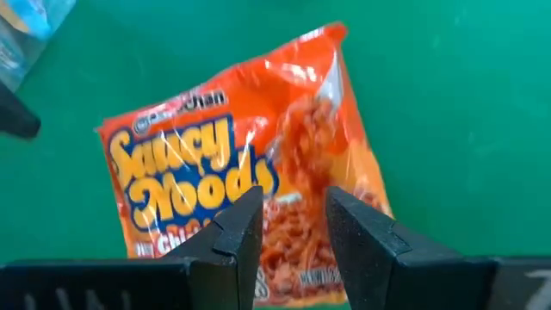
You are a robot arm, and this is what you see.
### How far apart are the point at x=375, y=89 and the point at x=300, y=128 in real space, point to point?
1. 58mm
2. 111mm
1

### Determine whether the point at x=185, y=28 or the point at x=375, y=89 is closer to the camera.
1. the point at x=185, y=28
2. the point at x=375, y=89
2

### What's the distance from my viewpoint to the point at x=456, y=95?
1. 135mm
2. 1059mm
3. 534mm
4. 269mm
1

### For this image, determine the depth of the point at x=498, y=16.
1. 267mm
2. 67mm
3. 134mm
4. 532mm
3

### The point at x=58, y=137 and the point at x=300, y=128: which one is nearer to the camera?
1. the point at x=300, y=128
2. the point at x=58, y=137
1

